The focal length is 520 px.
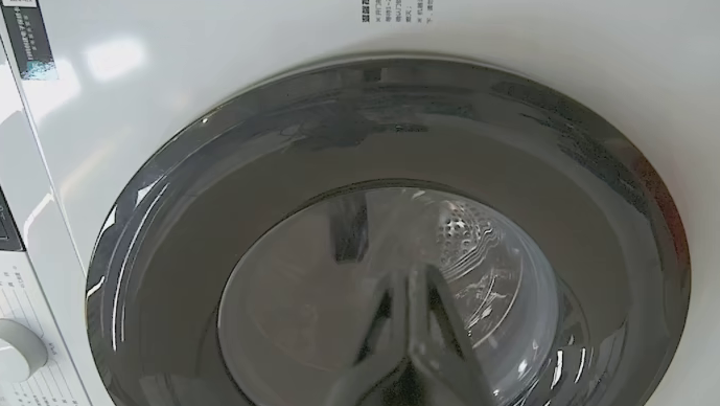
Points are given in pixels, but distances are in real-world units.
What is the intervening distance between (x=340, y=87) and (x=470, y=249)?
0.679 feet

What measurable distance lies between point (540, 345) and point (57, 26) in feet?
1.448

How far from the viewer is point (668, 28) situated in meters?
0.312

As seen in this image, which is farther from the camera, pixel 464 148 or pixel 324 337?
pixel 324 337

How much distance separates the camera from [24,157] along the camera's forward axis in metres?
0.371

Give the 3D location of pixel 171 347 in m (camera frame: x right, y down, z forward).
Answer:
(-0.144, 0.113, 0.407)

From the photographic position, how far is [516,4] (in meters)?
0.303

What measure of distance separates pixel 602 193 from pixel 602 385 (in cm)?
20.5

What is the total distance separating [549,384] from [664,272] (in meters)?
0.157

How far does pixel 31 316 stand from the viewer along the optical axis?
0.441 m

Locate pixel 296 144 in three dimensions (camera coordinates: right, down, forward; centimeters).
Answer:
(-3.9, -3.5, 32.2)

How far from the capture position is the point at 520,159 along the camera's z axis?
1.058ft

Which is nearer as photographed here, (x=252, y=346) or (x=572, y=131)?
(x=572, y=131)

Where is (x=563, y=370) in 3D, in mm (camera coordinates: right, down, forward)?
(184, 152, 442)

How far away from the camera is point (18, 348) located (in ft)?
1.444

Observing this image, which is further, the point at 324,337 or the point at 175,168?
the point at 324,337

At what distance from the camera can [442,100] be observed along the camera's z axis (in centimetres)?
30.3

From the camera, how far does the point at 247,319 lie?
0.435 m

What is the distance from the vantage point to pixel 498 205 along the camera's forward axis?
0.343 metres

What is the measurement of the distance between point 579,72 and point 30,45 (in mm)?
352

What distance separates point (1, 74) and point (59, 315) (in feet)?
0.651
